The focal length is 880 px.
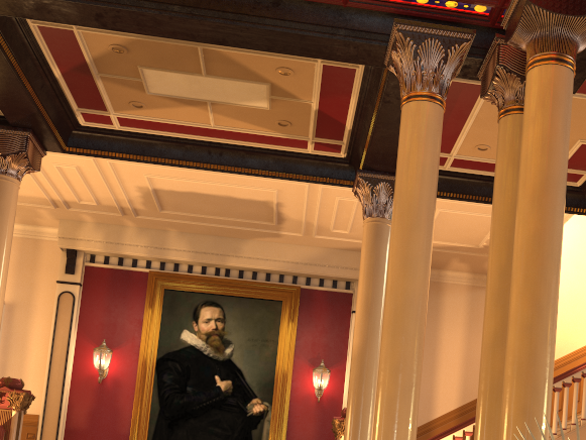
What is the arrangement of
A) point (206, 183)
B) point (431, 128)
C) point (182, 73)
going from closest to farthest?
point (431, 128) < point (182, 73) < point (206, 183)

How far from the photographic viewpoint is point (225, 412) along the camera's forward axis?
47.8 ft

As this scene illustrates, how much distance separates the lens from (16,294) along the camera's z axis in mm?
15374

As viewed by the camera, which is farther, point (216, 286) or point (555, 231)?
point (216, 286)

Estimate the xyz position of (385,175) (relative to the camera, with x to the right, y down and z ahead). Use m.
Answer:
(1.06, -0.51, 10.47)

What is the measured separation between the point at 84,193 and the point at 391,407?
8.26 m

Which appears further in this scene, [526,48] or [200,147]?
[200,147]

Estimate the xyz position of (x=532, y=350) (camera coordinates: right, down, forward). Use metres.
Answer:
(1.67, 0.88, 5.98)

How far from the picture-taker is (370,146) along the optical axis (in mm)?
9873

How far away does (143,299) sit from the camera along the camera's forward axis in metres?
15.2

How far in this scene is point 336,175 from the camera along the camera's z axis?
36.4 ft

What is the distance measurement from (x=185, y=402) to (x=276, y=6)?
836 cm

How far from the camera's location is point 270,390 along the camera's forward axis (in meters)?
14.7

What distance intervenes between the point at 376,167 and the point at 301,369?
18.0 feet

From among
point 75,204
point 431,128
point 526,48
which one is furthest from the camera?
point 75,204

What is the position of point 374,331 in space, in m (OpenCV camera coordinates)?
(0.94, 1.26, 10.07)

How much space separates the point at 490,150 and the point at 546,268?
14.3ft

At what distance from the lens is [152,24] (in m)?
8.07

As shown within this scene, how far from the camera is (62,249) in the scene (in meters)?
15.2

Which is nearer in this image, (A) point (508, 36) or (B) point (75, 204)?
(A) point (508, 36)

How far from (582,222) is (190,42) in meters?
9.58

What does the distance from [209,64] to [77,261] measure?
691cm

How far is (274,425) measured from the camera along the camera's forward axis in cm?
1448
